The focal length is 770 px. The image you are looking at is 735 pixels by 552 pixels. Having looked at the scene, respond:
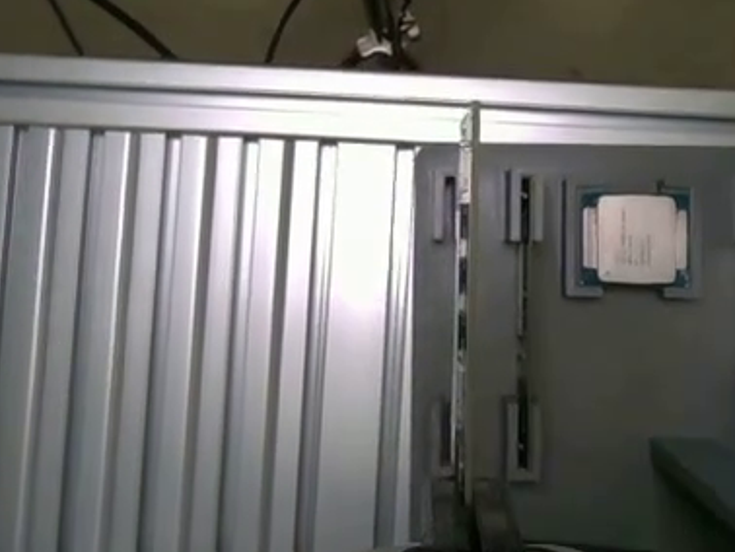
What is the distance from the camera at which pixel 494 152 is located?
1.219 feet

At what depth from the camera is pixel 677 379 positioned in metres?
0.37

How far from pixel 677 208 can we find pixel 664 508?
14.3 centimetres

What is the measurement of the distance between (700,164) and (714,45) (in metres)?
0.98

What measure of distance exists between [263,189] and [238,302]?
5.9cm

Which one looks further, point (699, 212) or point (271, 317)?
point (271, 317)

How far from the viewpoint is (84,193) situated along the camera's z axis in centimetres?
39.9

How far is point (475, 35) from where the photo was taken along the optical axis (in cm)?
122.4

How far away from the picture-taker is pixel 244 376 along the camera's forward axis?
39.5cm

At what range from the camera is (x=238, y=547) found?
15.53 inches

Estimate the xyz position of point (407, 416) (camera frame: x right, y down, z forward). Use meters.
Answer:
(0.020, 0.070, 0.389)

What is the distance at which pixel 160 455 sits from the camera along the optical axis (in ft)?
1.30

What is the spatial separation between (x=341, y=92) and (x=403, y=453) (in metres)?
0.18

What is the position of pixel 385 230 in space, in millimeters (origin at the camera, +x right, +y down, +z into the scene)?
(10, -24, 390)

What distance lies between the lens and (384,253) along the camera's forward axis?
1.279 ft

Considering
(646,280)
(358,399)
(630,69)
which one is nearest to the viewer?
(646,280)

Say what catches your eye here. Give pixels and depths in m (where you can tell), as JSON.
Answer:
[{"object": "ram", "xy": [467, 306]}, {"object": "processor chip", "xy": [636, 238], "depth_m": 0.355}]

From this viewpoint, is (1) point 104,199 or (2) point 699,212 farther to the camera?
(1) point 104,199
